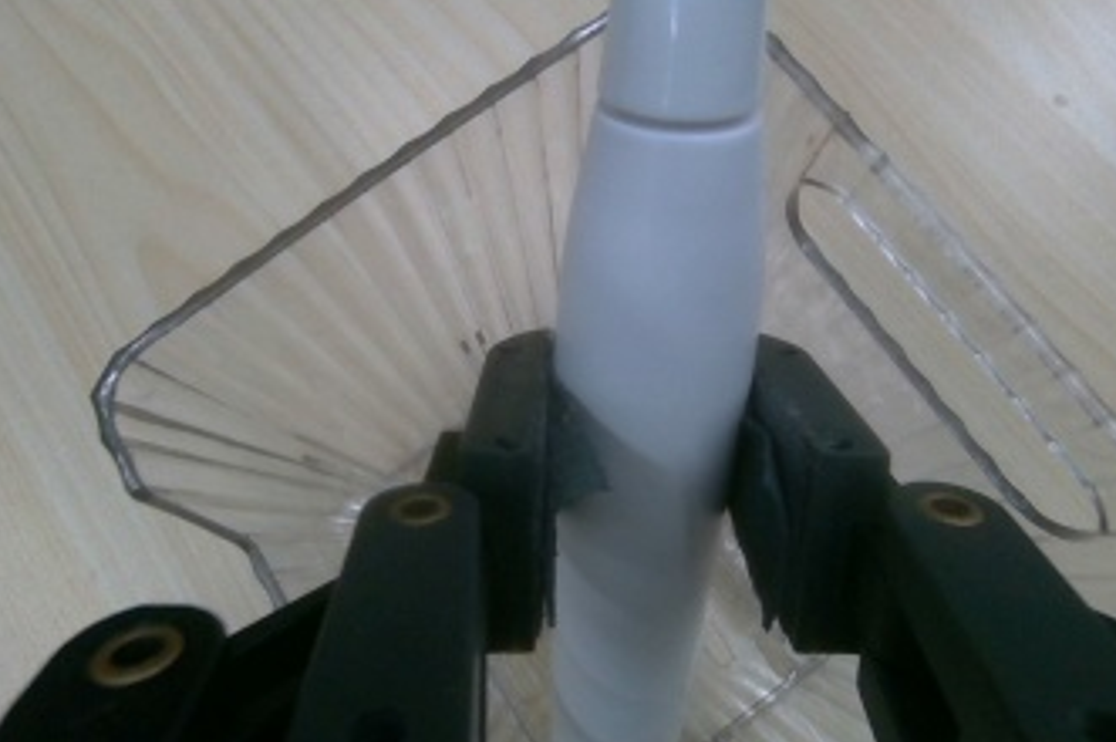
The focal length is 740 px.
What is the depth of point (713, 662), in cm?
17.5
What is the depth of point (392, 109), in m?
0.215
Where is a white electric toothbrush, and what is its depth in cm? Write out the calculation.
Pixel: (659, 298)
Edge pixels: (557, 337), (753, 341)
Size in pixels = √((753 − 557)² + (341 − 337)²) = 196 px
Physical size ≈ 2.3 cm
Depth = focal length × physical size / size in pixels = 740 × 2.3 / 196 = 8.7 cm
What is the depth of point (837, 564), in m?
0.076
